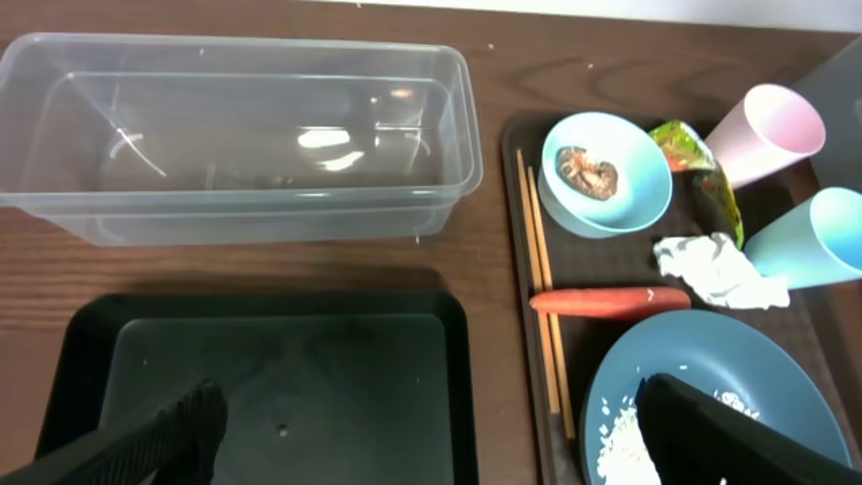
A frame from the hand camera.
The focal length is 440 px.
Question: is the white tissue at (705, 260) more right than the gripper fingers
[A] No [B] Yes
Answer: B

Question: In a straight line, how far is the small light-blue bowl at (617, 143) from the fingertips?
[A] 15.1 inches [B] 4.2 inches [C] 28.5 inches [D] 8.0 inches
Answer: A

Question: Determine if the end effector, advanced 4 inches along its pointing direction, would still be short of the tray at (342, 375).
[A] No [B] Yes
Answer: B

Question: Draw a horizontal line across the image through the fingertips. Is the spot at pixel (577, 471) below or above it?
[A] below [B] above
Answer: A

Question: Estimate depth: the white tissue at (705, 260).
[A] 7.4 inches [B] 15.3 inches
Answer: B

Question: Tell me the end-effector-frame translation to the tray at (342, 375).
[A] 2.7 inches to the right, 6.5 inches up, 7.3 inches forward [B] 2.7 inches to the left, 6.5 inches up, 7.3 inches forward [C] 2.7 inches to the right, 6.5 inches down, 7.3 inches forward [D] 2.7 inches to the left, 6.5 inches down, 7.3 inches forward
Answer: D

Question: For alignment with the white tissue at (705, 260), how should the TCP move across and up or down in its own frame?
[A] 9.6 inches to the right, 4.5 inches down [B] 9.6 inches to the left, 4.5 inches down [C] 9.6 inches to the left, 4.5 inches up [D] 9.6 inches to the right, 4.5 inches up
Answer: A

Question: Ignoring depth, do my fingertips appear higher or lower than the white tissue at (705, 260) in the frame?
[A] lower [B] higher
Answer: A

